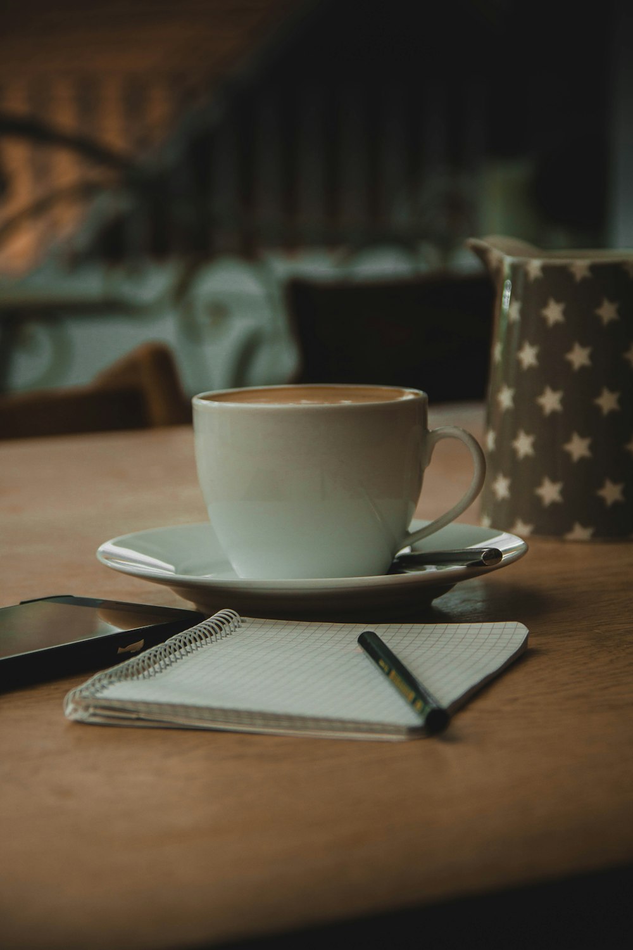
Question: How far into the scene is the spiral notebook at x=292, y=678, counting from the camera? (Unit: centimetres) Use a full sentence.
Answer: Looking through the camera, the spiral notebook at x=292, y=678 is about 49.9 cm away.

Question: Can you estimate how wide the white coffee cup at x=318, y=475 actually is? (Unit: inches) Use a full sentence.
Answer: From the image, the width of the white coffee cup at x=318, y=475 is estimated at 2.8 in.

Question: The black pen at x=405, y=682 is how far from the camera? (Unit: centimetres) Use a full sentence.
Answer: The estimated depth of the black pen at x=405, y=682 from the camera is 48.5 cm.

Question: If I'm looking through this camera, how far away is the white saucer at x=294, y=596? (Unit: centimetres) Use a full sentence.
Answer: The camera is separated from the white saucer at x=294, y=596 by 56.0 cm.

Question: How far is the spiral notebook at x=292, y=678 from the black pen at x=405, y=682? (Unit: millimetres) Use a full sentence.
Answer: The Euclidean distance from the spiral notebook at x=292, y=678 to the black pen at x=405, y=682 measures 38 mm.

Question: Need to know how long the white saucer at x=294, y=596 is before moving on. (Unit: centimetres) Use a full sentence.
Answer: At its longest, the white saucer at x=294, y=596 measures roughly 15.6 cm.

